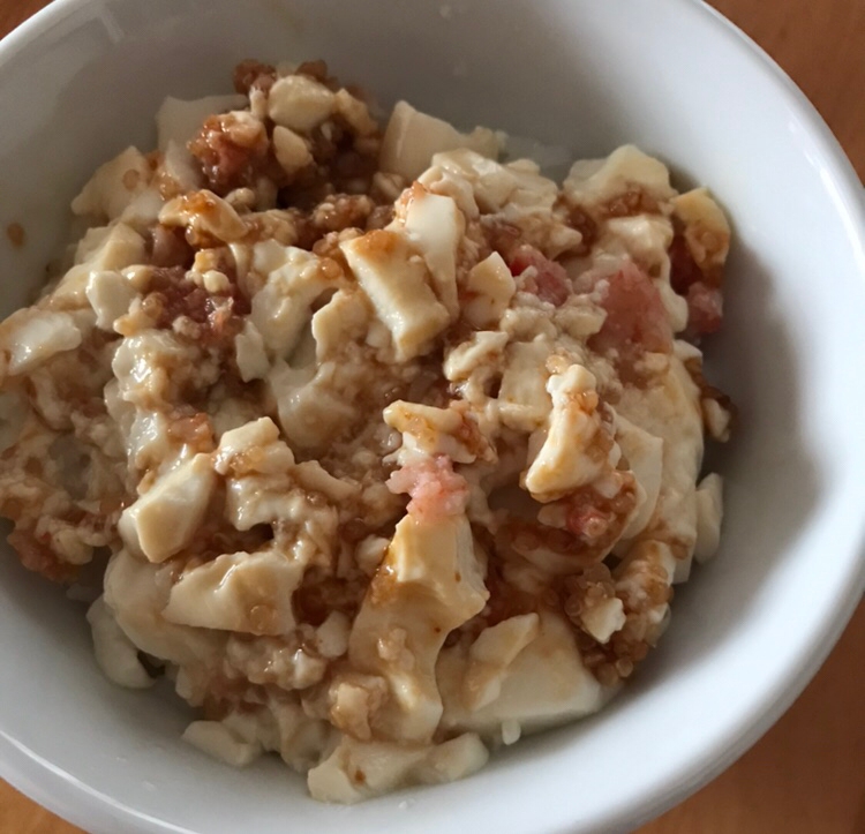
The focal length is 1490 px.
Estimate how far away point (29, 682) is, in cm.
21.7
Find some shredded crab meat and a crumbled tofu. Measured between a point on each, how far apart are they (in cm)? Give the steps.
Shredded crab meat: pixel (431, 488), depth ≈ 21.7 cm
Crumbled tofu: pixel (397, 290), depth ≈ 22.8 cm
Offset across the image ≈ 3.0 cm
Depth offset = 22.8 - 21.7 = 1.1 cm
Distance = √(offset across the image² + depth offset²) = √(3.0² + 1.1²) = 3.2 cm
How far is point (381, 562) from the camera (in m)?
0.218
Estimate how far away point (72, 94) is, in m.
0.253
